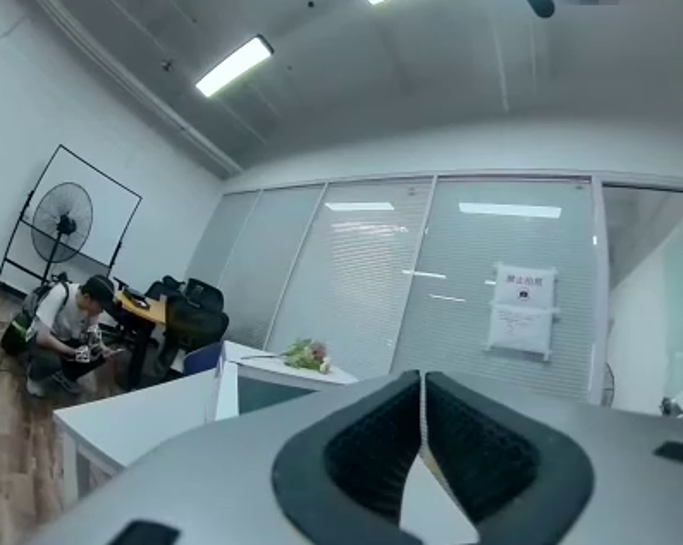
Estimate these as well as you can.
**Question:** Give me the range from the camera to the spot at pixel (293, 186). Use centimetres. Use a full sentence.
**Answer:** The z-distance from the camera to the spot at pixel (293, 186) is 301.3 centimetres.

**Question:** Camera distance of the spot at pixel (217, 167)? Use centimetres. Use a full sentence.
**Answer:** The distance from the camera to the spot at pixel (217, 167) is 420.4 centimetres.

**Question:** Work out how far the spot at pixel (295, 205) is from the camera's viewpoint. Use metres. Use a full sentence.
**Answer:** In this image, the depth of the spot at pixel (295, 205) is roughly 2.864 metres.

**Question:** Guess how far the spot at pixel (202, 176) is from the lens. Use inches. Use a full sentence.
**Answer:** Seen from the camera, the spot at pixel (202, 176) lies at a depth of 159.2 inches.

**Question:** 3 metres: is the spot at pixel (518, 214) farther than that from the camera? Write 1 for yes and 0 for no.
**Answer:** 0

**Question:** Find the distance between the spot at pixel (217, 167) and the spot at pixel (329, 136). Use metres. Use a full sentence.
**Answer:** The actual distance between the spot at pixel (217, 167) and the spot at pixel (329, 136) is close to 2.289 metres.

